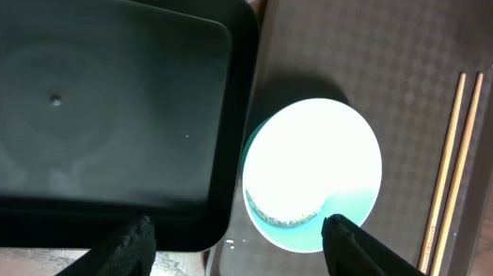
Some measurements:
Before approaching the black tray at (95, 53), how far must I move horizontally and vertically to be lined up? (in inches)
4.1 inches left, 0.8 inches up
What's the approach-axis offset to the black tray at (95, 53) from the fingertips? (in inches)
6.1 inches
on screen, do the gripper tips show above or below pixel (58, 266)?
above
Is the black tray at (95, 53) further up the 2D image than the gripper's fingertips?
yes
